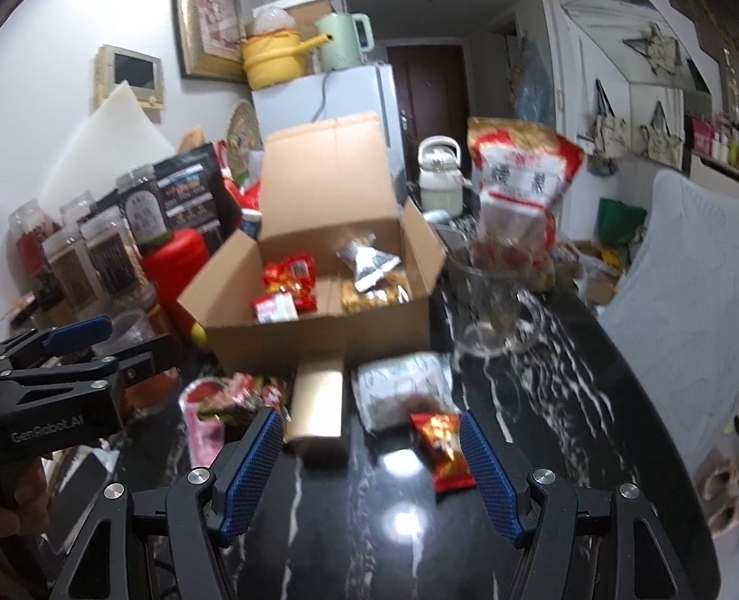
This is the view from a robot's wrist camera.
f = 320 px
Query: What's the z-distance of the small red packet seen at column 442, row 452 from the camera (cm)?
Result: 21 centimeters
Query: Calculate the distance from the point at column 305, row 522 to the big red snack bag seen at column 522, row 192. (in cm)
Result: 44 centimeters
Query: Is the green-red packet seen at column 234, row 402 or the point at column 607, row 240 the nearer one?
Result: the green-red packet seen at column 234, row 402
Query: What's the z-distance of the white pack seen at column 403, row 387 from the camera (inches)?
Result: 10 inches
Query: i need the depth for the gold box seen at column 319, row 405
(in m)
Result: 0.25 meters
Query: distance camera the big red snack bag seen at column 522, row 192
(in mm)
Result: 366 millimeters
